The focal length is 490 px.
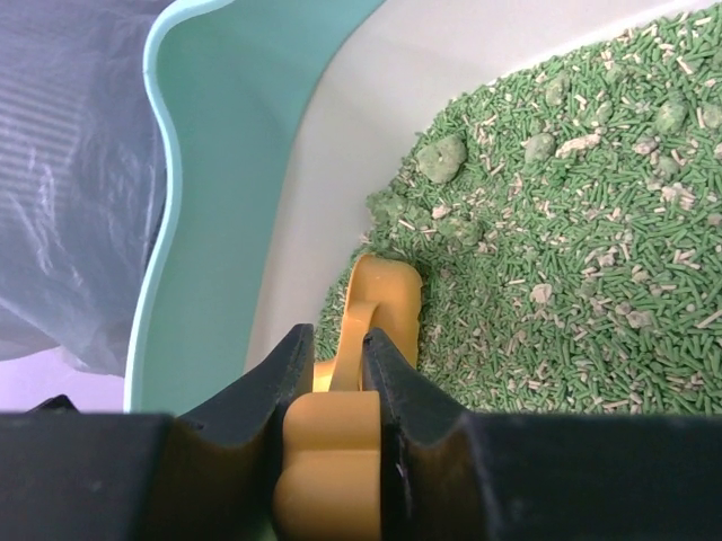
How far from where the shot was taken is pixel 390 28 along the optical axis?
0.726 feet

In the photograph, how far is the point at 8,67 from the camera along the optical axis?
216mm

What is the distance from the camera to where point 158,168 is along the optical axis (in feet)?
0.802

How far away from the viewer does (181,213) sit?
0.229 meters

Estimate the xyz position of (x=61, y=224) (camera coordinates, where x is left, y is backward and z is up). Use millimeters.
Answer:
(147, -233, 22)

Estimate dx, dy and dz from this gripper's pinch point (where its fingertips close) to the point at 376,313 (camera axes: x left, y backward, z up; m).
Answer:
(-0.014, -0.045, 0.003)

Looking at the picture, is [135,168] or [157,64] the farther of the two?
[135,168]

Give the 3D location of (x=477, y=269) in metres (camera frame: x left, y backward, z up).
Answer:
(-0.058, -0.247, 0.000)

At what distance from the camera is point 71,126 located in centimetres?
22.6

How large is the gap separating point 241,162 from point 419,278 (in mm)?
111

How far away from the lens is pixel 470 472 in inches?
1.58

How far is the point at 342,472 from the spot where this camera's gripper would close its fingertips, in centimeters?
8.2

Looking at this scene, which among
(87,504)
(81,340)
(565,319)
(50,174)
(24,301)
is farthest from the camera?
(81,340)

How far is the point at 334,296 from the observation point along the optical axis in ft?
0.992

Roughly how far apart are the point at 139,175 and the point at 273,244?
0.079 m

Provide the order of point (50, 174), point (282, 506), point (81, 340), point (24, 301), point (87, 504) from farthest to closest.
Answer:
point (81, 340), point (24, 301), point (50, 174), point (282, 506), point (87, 504)

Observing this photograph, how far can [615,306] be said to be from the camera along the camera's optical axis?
184 millimetres

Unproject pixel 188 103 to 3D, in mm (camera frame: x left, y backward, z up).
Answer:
(79, -221, 77)

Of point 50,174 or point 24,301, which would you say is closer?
point 50,174

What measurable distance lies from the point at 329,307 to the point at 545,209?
0.138 meters

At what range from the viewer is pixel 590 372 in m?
0.189

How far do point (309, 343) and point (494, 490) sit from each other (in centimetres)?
10.3

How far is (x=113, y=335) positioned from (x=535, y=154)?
25.2cm

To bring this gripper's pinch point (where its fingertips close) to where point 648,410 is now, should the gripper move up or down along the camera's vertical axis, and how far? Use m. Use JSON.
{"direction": "down", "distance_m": 0.028}

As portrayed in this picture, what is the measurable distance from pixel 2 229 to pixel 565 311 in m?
0.255

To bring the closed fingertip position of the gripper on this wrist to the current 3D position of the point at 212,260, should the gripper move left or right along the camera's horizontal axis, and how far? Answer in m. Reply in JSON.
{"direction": "left", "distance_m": 0.068}
